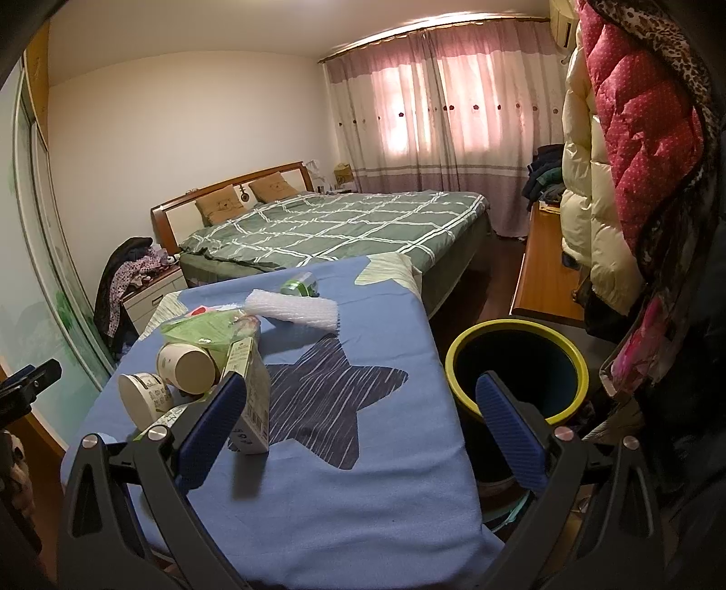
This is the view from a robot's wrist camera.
i need the depth for the surface at (403, 187)
Measure in feet.

10.5

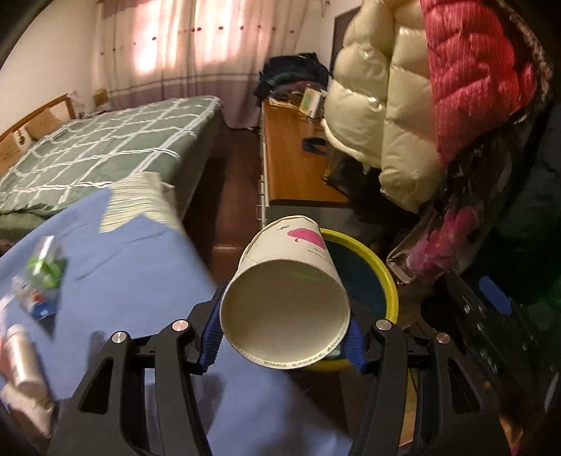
i need the depth for the surface at (236, 59)
Measure in feet.

6.5

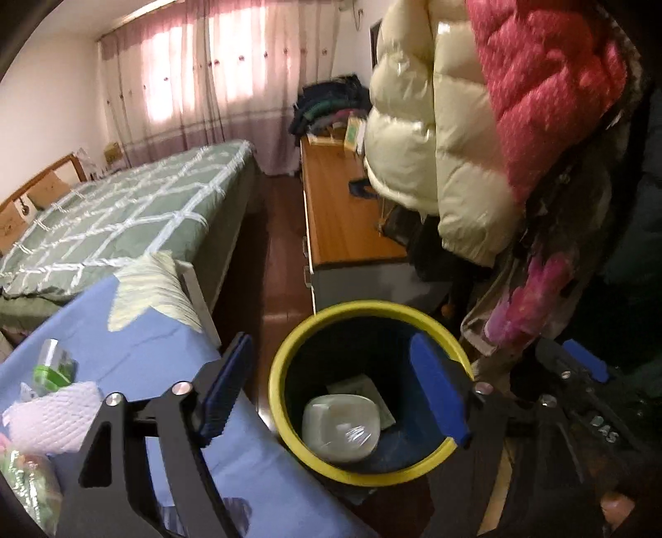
i need the depth for the surface at (233, 161)
Measure in feet.

4.6

